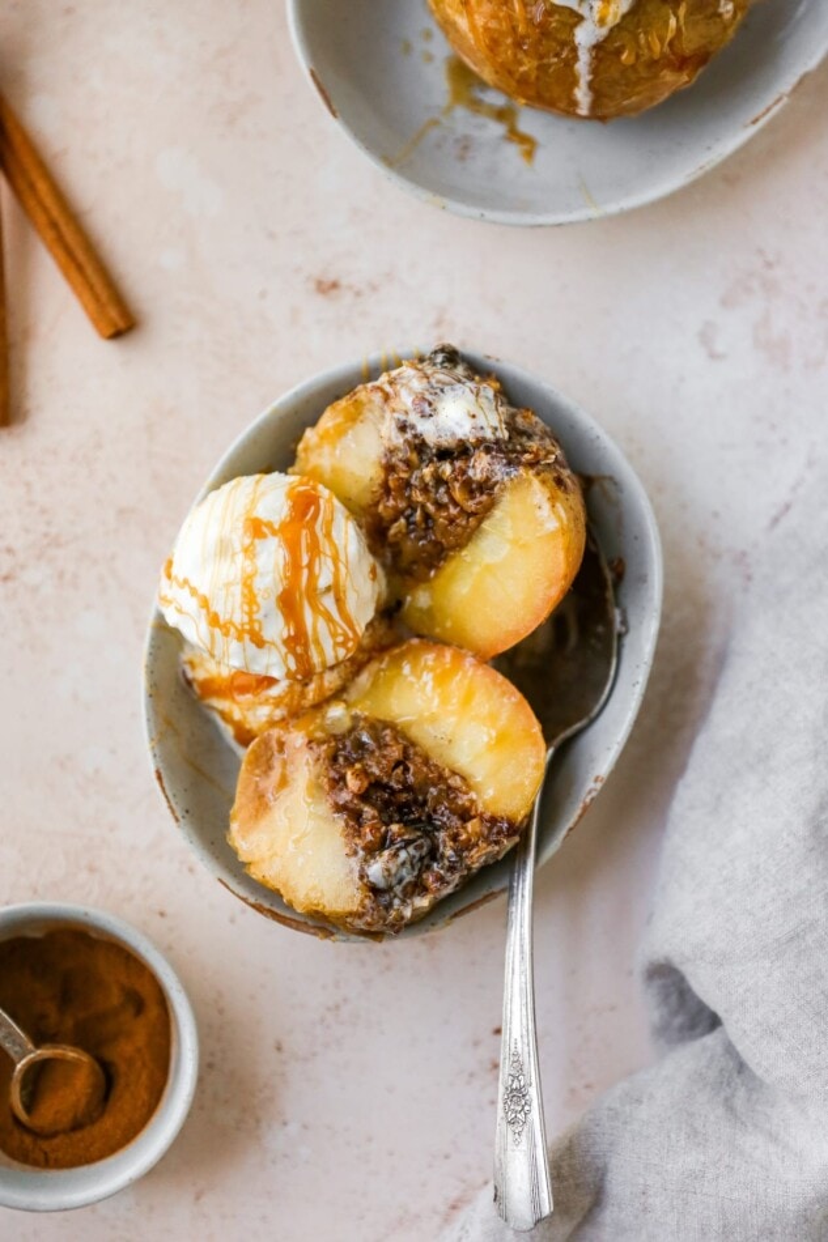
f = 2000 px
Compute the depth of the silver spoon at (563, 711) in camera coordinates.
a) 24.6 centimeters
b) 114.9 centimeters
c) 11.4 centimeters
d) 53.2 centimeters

d

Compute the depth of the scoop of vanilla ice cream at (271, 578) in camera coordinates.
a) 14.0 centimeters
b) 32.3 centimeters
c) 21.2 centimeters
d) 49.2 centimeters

d

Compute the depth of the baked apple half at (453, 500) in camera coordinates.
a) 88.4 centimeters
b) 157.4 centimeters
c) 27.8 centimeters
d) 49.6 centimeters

d

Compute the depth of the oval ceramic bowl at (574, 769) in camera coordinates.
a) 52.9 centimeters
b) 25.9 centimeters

a

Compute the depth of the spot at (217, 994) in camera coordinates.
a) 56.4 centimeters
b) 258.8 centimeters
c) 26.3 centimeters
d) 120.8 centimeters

a

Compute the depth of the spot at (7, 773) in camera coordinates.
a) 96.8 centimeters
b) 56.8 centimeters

b

